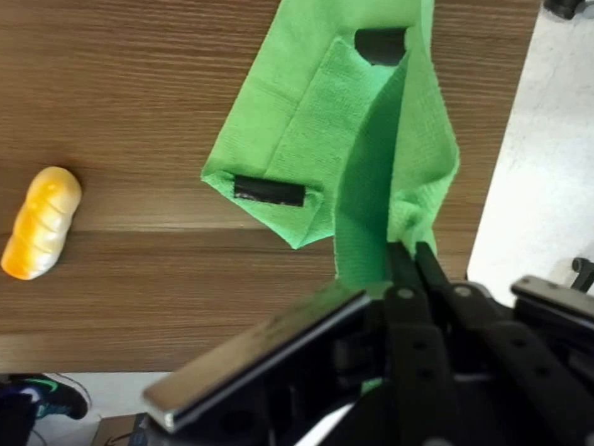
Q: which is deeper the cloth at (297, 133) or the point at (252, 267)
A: The point at (252, 267), I'd say.
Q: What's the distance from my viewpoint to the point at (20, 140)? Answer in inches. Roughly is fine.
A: It's about 13 inches away.
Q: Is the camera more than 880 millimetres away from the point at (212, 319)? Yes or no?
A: no
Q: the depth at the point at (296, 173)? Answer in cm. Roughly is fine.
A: About 33 centimetres from the camera.
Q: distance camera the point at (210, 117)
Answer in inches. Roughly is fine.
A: I'd estimate 12 inches.
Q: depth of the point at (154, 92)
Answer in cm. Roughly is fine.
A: Maybe 30 centimetres.
